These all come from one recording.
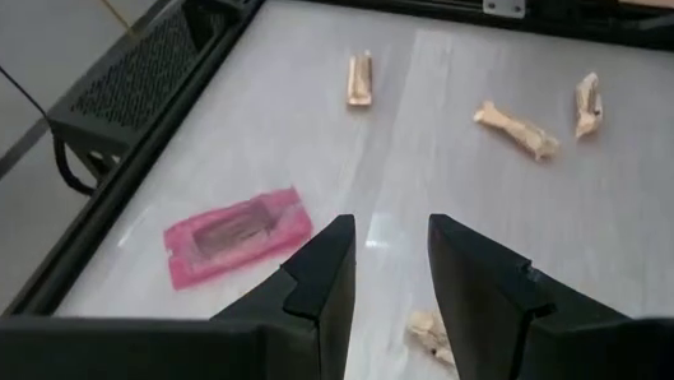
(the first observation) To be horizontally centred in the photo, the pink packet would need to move right.
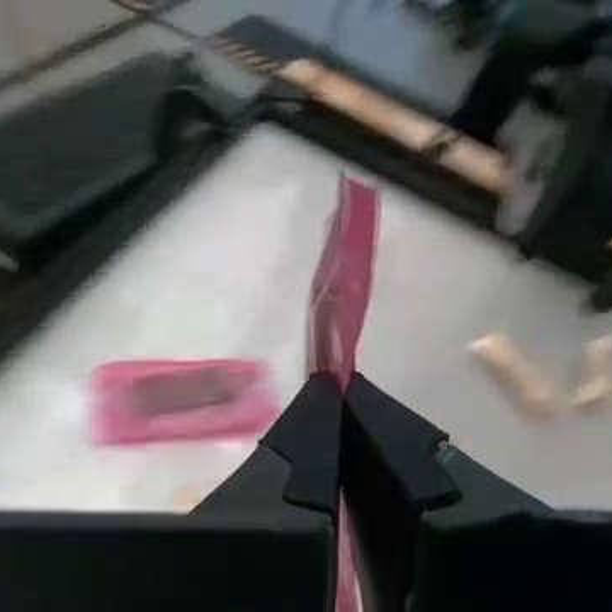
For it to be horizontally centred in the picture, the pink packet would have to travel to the right.
